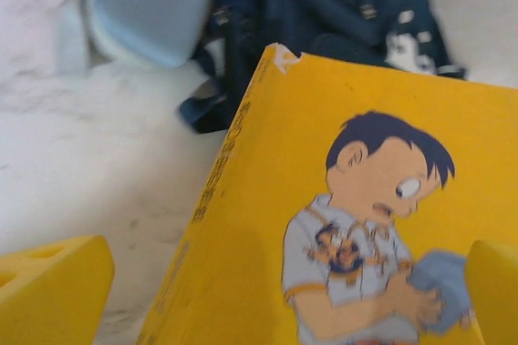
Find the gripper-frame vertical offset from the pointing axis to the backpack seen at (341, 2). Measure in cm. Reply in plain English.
That's 2.1 cm up, gripper frame.

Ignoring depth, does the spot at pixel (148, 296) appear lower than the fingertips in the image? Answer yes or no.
Yes.

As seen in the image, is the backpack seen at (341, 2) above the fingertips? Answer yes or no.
Yes.

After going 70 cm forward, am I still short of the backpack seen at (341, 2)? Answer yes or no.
No

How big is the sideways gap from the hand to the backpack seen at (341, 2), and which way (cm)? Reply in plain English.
Best guess: 5.2 cm right.

